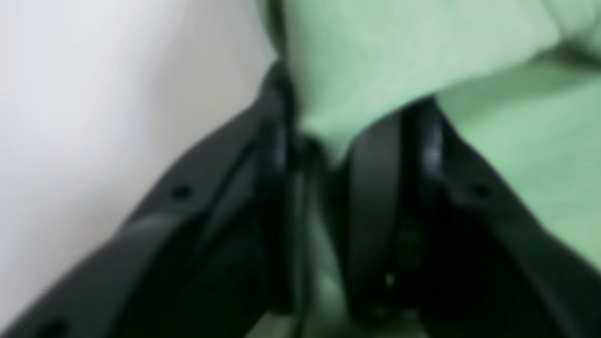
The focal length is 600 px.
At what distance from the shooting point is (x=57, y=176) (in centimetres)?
32.7

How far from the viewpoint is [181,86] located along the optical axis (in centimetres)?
29.9

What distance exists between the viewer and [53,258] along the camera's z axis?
1.045 feet

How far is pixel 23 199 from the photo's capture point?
0.336 metres

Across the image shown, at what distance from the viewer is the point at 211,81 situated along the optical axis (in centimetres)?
29.1

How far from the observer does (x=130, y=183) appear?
0.997 ft

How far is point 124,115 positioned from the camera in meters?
0.314

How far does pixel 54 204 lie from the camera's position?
0.326 m
